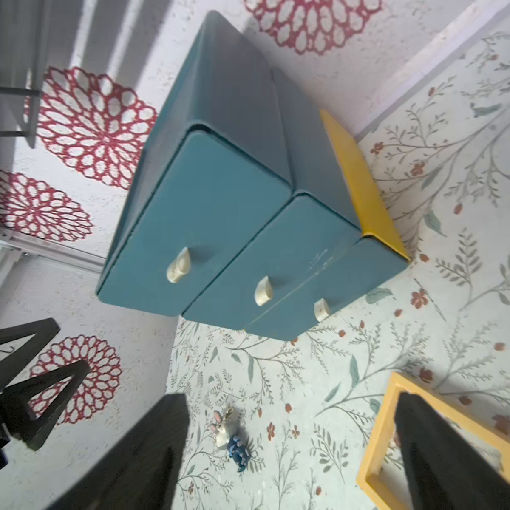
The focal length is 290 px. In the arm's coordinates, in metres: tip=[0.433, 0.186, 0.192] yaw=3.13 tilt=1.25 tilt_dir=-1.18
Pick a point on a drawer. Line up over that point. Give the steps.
Drawer: pixel (221, 212)
Going straight down, the gripper lands at: (486, 435)
Gap right in the picture ~ -0.064 m
Gap up in the picture ~ 0.119 m
Picture right, in the arm's axes = (cos(yaw), sin(yaw)) = (cos(3.13), sin(3.13)) = (-1.000, 0.012)
Picture up, in the arm's axes = (-sin(yaw), cos(yaw)) = (-0.012, -1.000)
Move = gap right * picture right + gap up * picture up = -0.064 * (-1.000, 0.012) + 0.119 * (-0.012, -1.000) = (0.063, -0.120) m
Goal = tip + move = (0.433, 0.186) + (0.063, -0.120) = (0.496, 0.066) m
Distance to move = sqrt(0.063**2 + (-0.120)**2) = 0.136 m
Lined up before moving (within 0.02 m)? 0.136 >= 0.02, so no
